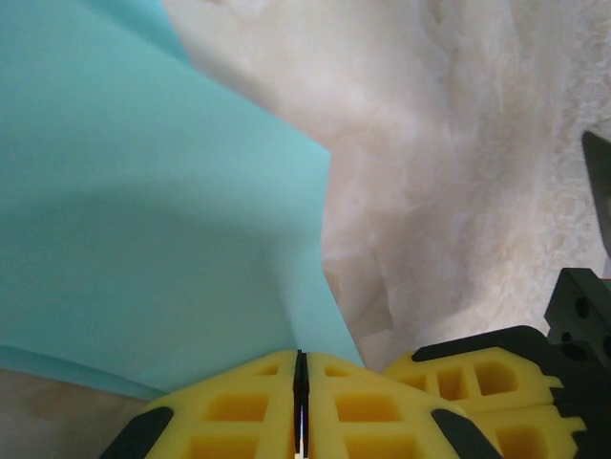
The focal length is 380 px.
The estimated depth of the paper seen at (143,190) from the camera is 66 mm.
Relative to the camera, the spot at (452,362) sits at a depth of 113 mm.
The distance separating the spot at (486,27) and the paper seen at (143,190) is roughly 151 mm.
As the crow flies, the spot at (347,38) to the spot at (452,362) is 97 mm.
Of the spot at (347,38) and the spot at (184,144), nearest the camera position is the spot at (184,144).
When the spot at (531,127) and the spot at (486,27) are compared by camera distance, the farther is the spot at (531,127).
